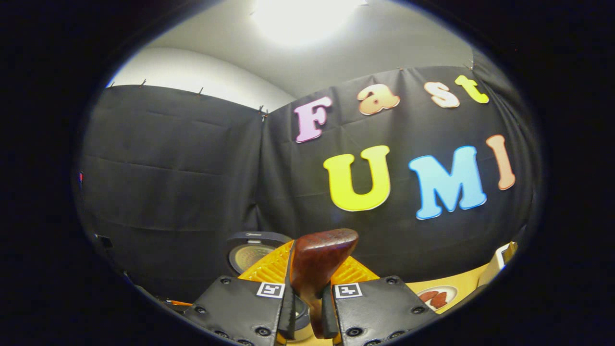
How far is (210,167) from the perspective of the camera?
0.857 m

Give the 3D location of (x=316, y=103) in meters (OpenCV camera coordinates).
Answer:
(0.048, -0.562, 0.930)

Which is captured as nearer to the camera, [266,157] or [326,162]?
[326,162]

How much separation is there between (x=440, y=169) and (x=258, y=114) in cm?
144.3

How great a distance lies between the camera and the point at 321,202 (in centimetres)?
75.6

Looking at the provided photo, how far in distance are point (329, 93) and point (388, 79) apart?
0.424 metres

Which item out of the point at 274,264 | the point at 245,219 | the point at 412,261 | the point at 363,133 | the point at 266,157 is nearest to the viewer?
the point at 274,264

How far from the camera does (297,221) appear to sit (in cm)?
80.9

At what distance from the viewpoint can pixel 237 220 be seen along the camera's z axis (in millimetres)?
862

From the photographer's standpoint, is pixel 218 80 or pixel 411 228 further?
pixel 218 80

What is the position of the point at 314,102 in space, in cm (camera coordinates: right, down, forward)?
(3.9, -57.2, 93.9)

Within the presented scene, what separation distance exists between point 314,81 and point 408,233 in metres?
2.380

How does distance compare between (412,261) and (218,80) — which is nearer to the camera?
(412,261)

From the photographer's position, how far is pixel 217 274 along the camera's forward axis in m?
0.636

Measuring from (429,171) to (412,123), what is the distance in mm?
281

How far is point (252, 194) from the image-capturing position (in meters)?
0.953

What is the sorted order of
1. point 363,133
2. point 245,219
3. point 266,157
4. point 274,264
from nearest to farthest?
point 274,264 < point 363,133 < point 245,219 < point 266,157

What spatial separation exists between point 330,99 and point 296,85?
5.040 ft

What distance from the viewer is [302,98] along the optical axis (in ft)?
3.331

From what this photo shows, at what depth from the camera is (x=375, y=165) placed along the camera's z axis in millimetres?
645

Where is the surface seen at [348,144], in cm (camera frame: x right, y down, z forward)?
(20.1, -18.7, 75.3)

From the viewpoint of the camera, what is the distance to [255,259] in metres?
0.340

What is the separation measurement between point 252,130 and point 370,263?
1.288 meters
